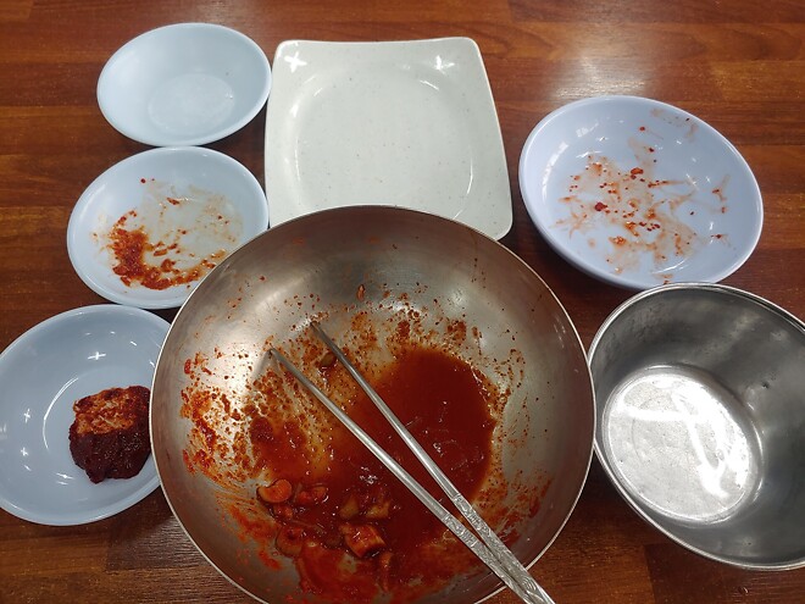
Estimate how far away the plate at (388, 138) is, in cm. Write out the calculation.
Opposite edges: (264, 142), (504, 142)
Real span ≈ 17.7 cm
Span in the image = 504 - 264 = 240 px
Focal length ≈ 580 px
Distance = focal length * real span / span in the image = 580 * 17.7 / 240 = 42.8 cm
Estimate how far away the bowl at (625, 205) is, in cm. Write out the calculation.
Opposite edges: (519, 191), (760, 191)
Real span ≈ 16.9 cm
Span in the image = 760 - 519 = 241 px
Distance = focal length * real span / span in the image = 580 * 16.9 / 241 = 40.7 cm
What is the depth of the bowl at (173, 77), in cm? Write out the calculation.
Opposite edges: (97, 82), (271, 82)
Real span ≈ 13.0 cm
Span in the image = 271 - 97 = 174 px
Distance = focal length * real span / span in the image = 580 * 13.0 / 174 = 43.3 cm
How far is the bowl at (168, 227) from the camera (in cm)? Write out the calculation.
Opposite edges: (66, 227), (268, 227)
Real span ≈ 13.2 cm
Span in the image = 268 - 66 = 202 px
Distance = focal length * real span / span in the image = 580 * 13.2 / 202 = 37.9 cm
